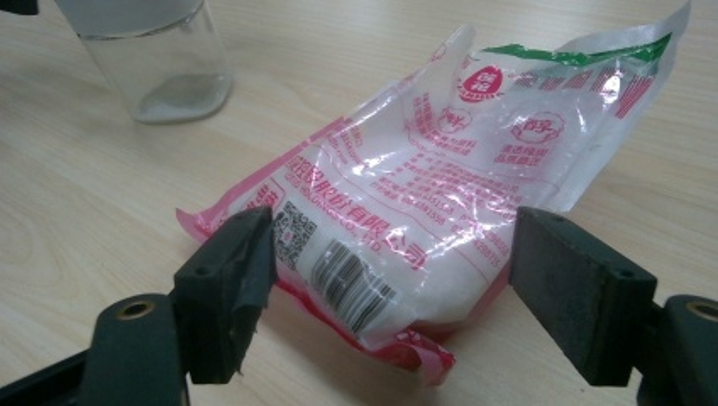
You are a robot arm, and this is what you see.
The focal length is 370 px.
Q1. Estimate depth: point [204, 371]. In mm, please.
A1. It's about 70 mm away.

Q2. Which is farther out, point [534, 68] or point [527, 383]?
A2. It's point [534, 68].

Q3. Would you say point [66, 107] sits under 500 mm away from the camera?
A3. yes

Q4. Say the depth of point [261, 180]. In mm, please.
A4. Estimated at 169 mm.

